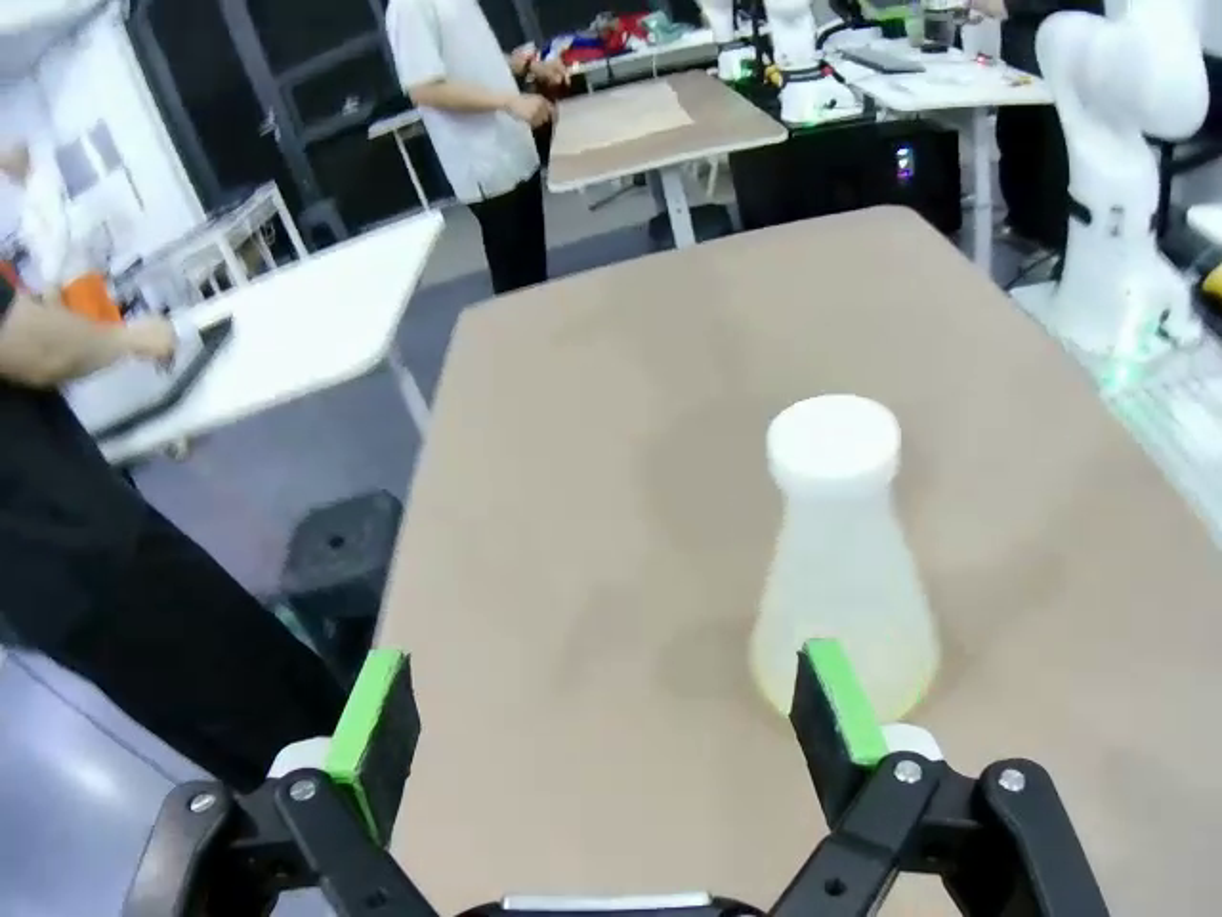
The width of the round white cap at 833,444 is 0.05 metres.
